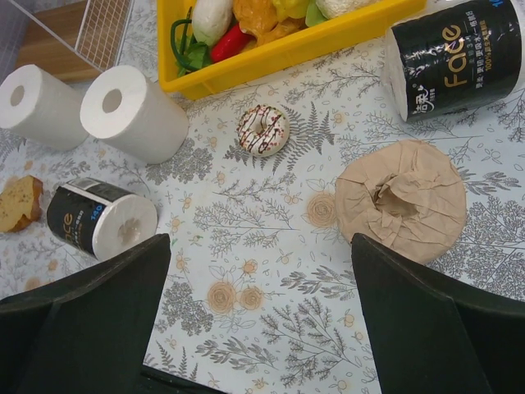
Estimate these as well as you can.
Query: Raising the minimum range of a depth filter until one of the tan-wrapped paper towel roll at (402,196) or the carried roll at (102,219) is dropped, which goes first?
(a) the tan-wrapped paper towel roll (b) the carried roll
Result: a
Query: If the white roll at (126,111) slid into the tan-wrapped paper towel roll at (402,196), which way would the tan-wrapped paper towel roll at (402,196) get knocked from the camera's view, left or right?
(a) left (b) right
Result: b
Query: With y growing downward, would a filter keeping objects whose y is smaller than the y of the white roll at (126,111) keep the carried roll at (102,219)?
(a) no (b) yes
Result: a
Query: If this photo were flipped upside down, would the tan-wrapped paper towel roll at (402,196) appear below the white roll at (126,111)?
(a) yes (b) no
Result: b
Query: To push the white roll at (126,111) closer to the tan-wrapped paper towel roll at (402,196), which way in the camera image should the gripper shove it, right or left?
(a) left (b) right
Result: b
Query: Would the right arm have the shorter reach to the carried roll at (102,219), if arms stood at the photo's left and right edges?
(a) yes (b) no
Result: b
